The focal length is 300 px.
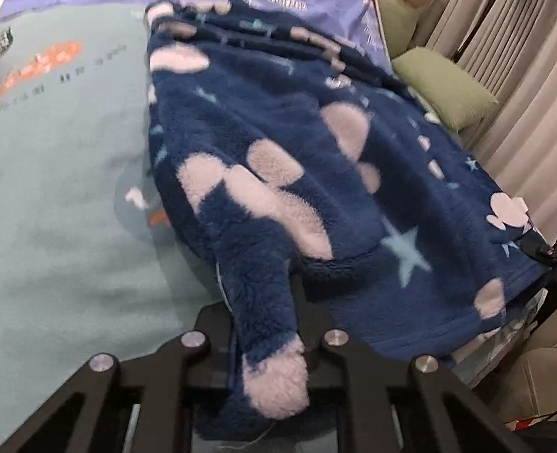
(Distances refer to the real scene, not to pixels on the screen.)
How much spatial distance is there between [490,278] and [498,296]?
0.053 ft

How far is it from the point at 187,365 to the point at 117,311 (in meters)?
0.063

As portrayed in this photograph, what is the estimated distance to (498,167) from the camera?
1129mm

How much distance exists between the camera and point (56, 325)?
0.098 meters

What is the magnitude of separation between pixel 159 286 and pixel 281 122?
132mm

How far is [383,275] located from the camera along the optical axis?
0.167m

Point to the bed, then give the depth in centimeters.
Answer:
(33, 217), 12.3 centimeters

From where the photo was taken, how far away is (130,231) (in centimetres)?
13.8

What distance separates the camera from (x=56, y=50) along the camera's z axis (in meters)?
0.258

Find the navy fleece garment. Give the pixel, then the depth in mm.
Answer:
(299,173), 159 mm

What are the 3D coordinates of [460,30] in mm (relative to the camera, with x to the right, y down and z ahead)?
(959, -985, 1081)

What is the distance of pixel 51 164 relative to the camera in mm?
148

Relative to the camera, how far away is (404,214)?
20.1 centimetres

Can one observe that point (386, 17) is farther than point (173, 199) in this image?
Yes

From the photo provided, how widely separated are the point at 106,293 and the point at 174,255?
0.127 ft

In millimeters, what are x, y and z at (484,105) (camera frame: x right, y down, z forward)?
(875, -489, 961)

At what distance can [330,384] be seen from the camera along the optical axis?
0.225ft

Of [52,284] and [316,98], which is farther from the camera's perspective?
[316,98]

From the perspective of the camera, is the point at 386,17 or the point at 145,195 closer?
the point at 145,195
